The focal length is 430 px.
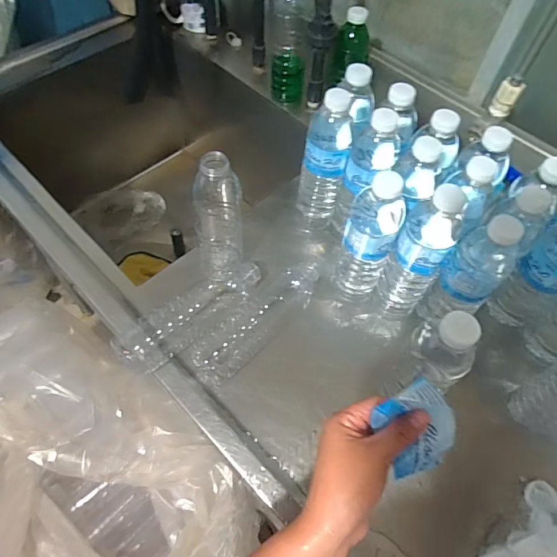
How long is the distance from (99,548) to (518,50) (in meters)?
1.16

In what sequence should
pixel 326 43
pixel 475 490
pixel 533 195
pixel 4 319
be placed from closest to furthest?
pixel 533 195 < pixel 475 490 < pixel 326 43 < pixel 4 319

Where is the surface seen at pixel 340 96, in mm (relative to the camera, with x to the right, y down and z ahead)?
(76, -221, 523)

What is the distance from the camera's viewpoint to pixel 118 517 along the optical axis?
35.53 inches

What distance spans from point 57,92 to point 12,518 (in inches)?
34.55

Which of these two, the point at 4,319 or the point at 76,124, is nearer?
the point at 4,319

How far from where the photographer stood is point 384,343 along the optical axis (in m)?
0.60

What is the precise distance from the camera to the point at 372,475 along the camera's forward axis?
314 millimetres

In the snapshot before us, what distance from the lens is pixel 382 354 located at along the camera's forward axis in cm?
59.6

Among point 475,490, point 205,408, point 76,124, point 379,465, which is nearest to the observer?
point 379,465

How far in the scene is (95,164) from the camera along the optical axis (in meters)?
1.14

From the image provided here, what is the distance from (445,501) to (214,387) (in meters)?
0.37

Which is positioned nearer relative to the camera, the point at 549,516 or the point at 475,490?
the point at 549,516

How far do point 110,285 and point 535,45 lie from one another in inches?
28.11

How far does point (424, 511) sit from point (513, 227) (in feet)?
1.41

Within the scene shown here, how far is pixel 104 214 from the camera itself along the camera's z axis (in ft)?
3.83

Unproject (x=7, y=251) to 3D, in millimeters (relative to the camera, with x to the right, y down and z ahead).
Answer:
(-687, -67, 1092)

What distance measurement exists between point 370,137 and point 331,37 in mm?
282

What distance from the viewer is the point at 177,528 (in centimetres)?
78.0

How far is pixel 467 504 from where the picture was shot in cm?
59.7

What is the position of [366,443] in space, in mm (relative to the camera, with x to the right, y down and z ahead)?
(66, 124, 323)

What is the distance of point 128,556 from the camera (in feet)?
2.88

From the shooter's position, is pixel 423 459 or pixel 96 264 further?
pixel 96 264
